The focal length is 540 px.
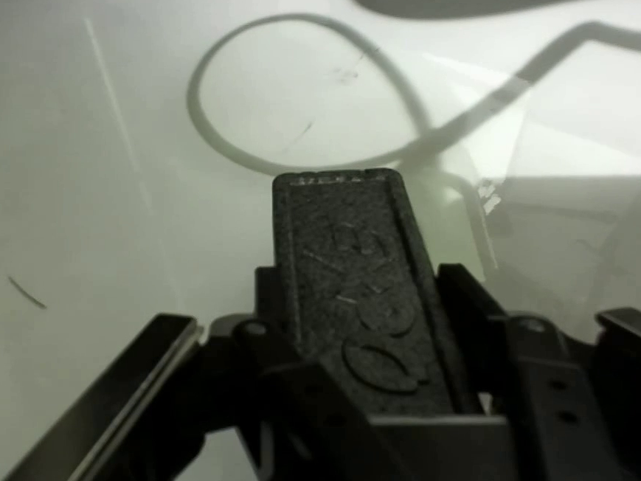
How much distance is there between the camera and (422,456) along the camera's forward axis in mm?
89

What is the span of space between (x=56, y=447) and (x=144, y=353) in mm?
29

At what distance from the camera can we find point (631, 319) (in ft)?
0.404

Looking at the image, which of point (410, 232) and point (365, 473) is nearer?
point (365, 473)

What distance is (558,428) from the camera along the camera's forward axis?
86 mm

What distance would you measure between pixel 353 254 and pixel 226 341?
5.1 cm

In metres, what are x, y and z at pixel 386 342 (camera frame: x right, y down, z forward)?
(0.016, 0.025, 0.137)

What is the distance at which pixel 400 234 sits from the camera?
165 mm

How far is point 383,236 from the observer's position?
0.165m

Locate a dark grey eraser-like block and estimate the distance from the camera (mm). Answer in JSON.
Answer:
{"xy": [339, 216], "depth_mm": 170}

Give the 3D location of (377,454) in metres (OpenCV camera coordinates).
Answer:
(0.008, 0.030, 0.077)

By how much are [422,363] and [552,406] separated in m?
0.044

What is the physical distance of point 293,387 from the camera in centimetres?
9.4

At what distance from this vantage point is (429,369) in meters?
0.132

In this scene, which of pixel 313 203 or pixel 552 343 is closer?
pixel 552 343

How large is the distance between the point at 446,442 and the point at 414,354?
0.044 m

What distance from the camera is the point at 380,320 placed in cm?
14.1

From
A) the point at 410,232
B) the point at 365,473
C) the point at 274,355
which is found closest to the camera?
the point at 365,473
